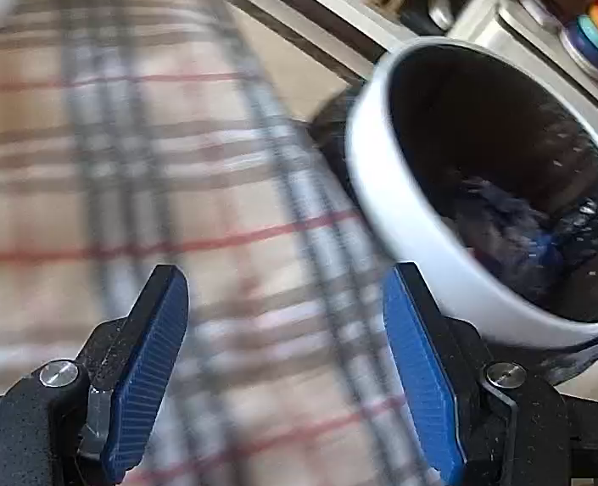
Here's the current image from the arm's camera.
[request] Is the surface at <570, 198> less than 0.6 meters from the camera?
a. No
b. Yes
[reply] b.
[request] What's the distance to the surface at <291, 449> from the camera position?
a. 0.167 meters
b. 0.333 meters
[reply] a.
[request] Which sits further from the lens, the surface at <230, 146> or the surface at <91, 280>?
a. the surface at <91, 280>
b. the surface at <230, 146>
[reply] b.
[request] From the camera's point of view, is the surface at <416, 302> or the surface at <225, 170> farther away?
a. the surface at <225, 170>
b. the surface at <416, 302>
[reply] a.
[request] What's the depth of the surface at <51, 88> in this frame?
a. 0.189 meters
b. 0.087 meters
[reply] a.
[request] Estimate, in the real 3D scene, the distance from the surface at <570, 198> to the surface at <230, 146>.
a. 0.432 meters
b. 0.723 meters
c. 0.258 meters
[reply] c.
